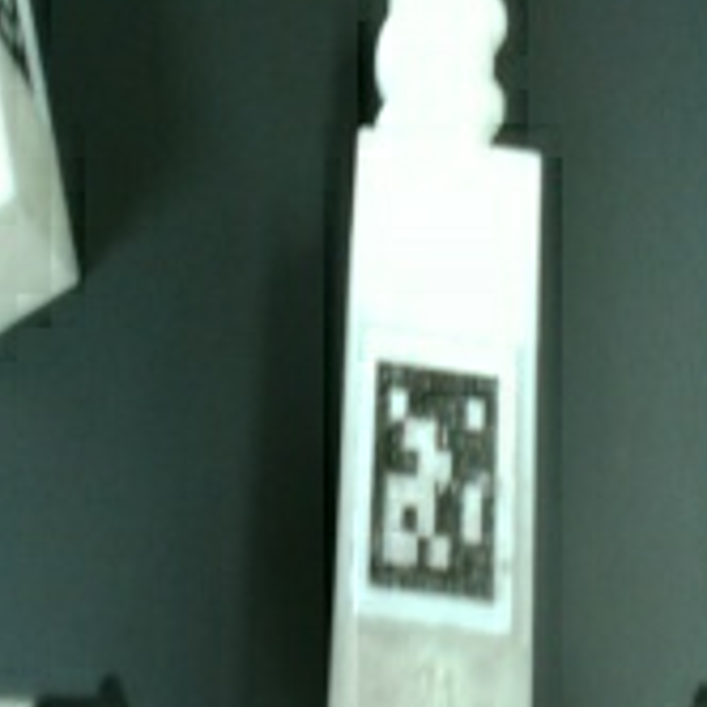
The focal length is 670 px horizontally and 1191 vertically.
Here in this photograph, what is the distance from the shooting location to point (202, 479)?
0.427 feet

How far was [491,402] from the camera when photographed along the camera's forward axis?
0.331 ft

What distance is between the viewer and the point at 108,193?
0.448 ft

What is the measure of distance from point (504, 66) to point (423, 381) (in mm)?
61

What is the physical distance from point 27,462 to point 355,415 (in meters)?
0.069

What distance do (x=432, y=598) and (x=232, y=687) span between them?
0.047 metres

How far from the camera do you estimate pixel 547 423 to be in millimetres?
135

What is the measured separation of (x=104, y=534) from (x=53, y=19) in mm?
61

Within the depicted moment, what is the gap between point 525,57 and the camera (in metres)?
0.144

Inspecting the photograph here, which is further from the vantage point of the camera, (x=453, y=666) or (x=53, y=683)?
(x=53, y=683)

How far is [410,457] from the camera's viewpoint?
99 millimetres

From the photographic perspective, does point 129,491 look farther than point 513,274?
Yes

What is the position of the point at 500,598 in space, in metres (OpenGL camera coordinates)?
(0.021, -0.020, -0.097)

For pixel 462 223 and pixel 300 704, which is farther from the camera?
pixel 300 704

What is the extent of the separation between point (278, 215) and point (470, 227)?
4.7cm

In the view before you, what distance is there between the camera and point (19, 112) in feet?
0.382

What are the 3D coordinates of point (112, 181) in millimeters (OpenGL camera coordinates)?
(-48, 19, -137)

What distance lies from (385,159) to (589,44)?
6.4 cm

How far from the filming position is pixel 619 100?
144 mm

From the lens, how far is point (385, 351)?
4.00 inches

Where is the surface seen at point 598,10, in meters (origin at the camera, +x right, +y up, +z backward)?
(0.053, 0.042, -0.146)
